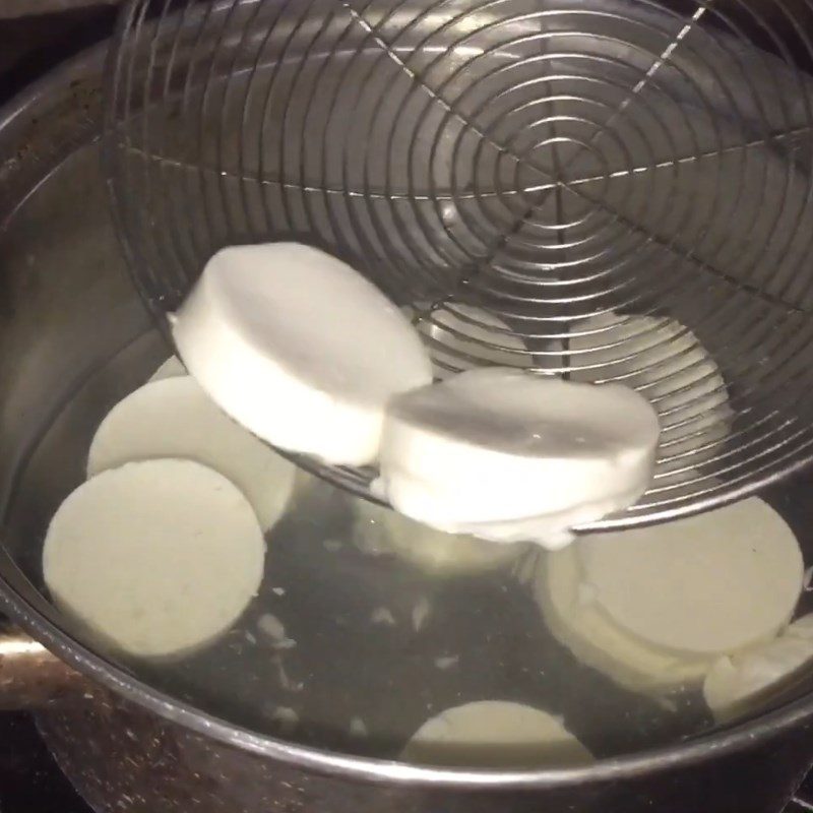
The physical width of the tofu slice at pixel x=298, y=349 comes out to 5.3 cm.
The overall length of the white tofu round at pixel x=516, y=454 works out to 6.4 cm.
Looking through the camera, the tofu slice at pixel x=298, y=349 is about 38.5 cm away.
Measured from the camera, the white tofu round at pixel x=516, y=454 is 36.0 cm away.
